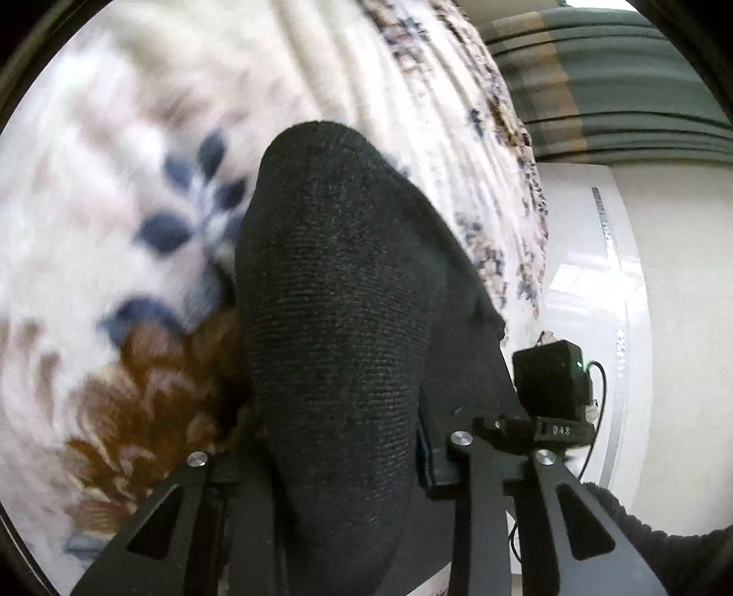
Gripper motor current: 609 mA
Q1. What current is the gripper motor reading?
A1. 609 mA

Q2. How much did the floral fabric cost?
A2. I can't tell its price from a photo.

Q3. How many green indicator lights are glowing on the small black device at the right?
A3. Just one.

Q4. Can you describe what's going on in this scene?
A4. A gripper is at a piece of dark, ribbed knit fabric lying over a pale cloth with a blue and brown floral pattern. Off to the right there is another black device with a cable, near a glossy white surface. Greenish-grey fabric with a tan stripe hangs or lies in the upper right corner.

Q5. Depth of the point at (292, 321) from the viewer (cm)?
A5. 6.1 cm

